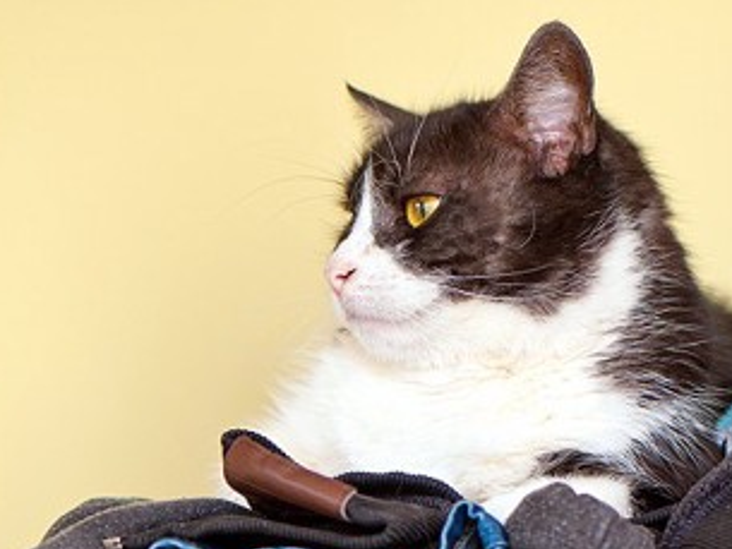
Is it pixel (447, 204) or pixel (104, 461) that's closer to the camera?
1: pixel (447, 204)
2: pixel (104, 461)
1

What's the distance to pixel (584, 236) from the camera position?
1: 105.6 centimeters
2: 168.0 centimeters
1

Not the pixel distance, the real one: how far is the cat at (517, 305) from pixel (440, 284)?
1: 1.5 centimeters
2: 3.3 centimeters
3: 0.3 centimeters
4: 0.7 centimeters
2

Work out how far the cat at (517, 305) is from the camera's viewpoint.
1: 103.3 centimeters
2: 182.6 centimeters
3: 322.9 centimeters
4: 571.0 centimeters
1

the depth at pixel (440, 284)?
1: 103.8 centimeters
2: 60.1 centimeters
1

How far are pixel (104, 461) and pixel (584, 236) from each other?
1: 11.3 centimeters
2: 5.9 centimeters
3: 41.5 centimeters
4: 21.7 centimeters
3

